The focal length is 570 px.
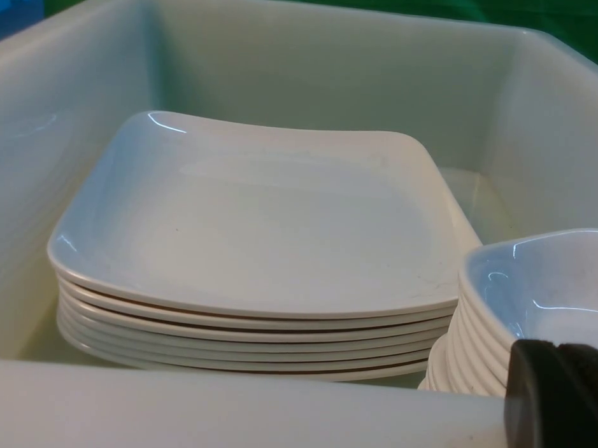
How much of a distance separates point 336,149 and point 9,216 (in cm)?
21.6

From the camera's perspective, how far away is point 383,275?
11.92 inches

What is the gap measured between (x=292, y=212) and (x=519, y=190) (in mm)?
214

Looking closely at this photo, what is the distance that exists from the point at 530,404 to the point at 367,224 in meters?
0.261

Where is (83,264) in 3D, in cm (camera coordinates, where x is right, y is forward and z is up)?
(-10.1, 28.0, -1.9)

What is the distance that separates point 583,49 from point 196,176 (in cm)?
48.3

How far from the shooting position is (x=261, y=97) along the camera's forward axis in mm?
552

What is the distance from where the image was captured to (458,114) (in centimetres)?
55.0

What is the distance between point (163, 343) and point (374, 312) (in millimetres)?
99

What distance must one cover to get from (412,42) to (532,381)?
47.8 cm

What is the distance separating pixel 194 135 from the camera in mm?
414

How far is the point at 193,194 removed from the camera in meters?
0.359

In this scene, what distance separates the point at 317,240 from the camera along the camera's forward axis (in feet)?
1.080

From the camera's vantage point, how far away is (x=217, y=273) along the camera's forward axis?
29.5cm

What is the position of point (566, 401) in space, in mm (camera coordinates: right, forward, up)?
(42, 87, -28)

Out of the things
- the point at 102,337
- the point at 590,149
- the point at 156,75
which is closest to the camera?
the point at 102,337

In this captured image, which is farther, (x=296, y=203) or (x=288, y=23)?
(x=288, y=23)

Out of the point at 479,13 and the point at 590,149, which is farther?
the point at 479,13

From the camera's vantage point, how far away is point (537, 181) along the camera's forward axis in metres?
0.433

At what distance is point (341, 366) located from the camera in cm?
28.6

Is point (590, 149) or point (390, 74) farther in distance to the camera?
point (390, 74)

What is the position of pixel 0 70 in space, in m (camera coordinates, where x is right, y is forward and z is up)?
(-0.142, 0.290, 0.074)

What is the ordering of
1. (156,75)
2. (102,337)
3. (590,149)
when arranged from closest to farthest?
(102,337) < (590,149) < (156,75)
